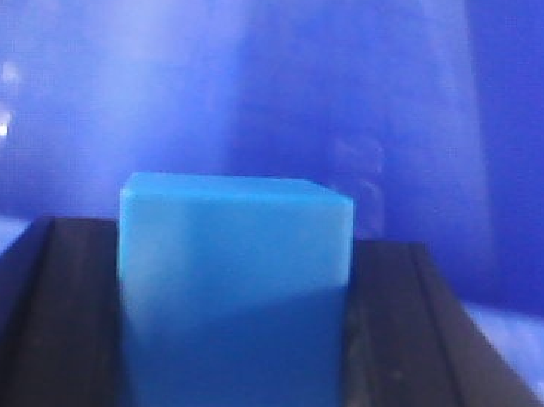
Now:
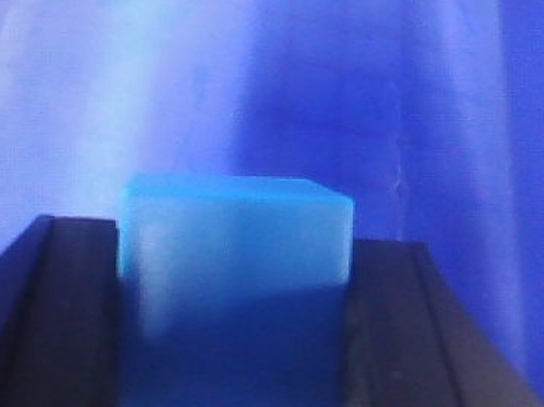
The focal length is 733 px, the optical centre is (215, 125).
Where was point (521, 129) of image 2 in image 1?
[477, 43]
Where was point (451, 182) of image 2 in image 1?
[421, 84]
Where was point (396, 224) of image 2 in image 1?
[375, 112]
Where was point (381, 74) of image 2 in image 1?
[361, 2]
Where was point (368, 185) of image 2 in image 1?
[351, 82]
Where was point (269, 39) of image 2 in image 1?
out of view
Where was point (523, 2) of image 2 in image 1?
out of view
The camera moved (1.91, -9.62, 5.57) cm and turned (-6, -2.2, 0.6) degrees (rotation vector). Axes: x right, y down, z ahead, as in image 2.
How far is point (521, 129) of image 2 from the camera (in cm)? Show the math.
Same point in image 1: (477, 43)
Lens distortion: small
Without the rotation = (477, 43) rotated by (6, 2.2, -0.6) degrees = (513, -41)
Disparity in y = -41 - 129 = -170 px
Pixels from centre = -41 - 125 = -166 px
Depth = (focal length × move down - pixels from centre × move ahead) / disparity = (733 × (-9.62) - (-166) × 5.57) / (-170) = (-7051.46 - (-924.62)) / (-170) = -6126.84 / (-170) = 36.0 cm
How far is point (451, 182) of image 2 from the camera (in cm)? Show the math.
Same point in image 1: (421, 84)
Lens distortion: small
Without the rotation = (421, 84) rotated by (6, 2.2, -0.6) degrees = (453, 3)
Disparity in y = 3 - 182 = -179 px
Pixels from centre = 3 - 125 = -122 px
Depth = (focal length × move down - pixels from centre × move ahead) / disparity = (733 × (-9.62) - (-122) × 5.57) / (-179) = (-7051.46 - (-679.54)) / (-179) = -6371.92 / (-179) = 35.6 cm
